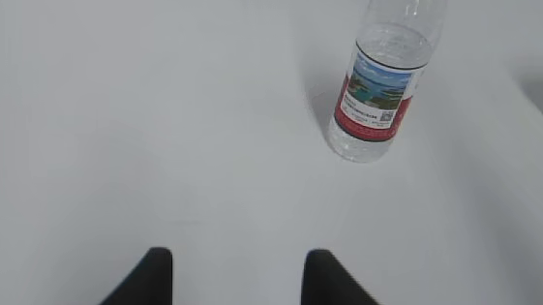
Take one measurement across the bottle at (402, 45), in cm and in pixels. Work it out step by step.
Real span ≈ 6.0 cm
Endpoints: (360, 28), (431, 57)
Span in pixels = √((431 − 360)² + (57 − 28)²) = 77 px
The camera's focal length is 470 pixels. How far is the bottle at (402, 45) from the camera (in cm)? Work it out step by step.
Depth = focal length × real span ÷ span in pixels = 470 × 6.0 ÷ 77 = 36.6 cm
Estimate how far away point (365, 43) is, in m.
0.386
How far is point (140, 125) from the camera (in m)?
0.486
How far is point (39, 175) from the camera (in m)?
0.435
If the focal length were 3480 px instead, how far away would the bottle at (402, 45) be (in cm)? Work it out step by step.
Depth = focal length × real span ÷ span in pixels = 3480 × 6.0 ÷ 77 = 271.2 cm
